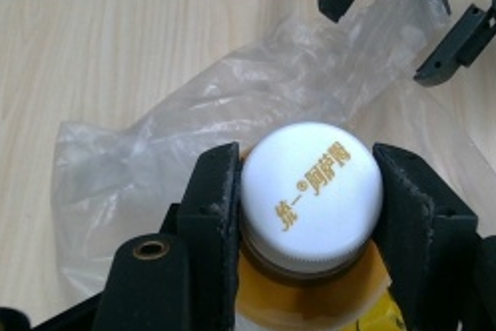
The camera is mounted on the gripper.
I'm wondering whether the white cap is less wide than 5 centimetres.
yep
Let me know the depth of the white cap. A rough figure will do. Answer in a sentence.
The white cap appears at a camera distance of 9 centimetres.
